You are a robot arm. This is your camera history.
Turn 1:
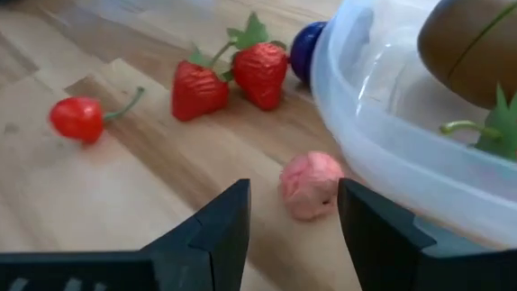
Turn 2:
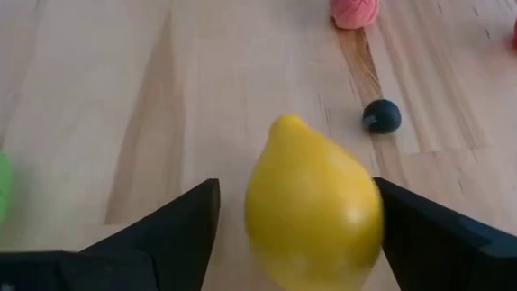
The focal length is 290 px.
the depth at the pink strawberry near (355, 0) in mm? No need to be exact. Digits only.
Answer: 137
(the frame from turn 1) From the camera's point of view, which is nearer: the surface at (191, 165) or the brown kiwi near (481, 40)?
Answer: brown kiwi near (481, 40)
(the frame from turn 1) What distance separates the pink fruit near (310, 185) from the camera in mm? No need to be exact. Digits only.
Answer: 114
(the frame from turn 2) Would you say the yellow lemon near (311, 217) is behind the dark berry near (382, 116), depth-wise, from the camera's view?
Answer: No
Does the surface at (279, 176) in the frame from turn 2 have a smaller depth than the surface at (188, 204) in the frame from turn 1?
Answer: Yes
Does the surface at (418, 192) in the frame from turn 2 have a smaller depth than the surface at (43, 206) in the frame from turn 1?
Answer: Yes
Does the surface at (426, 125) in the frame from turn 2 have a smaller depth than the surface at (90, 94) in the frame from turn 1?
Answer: Yes
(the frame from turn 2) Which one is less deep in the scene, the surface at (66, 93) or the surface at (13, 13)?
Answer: surface at (66, 93)
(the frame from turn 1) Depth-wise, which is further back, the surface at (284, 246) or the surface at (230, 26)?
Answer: surface at (230, 26)
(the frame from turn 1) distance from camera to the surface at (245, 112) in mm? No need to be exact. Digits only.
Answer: 169
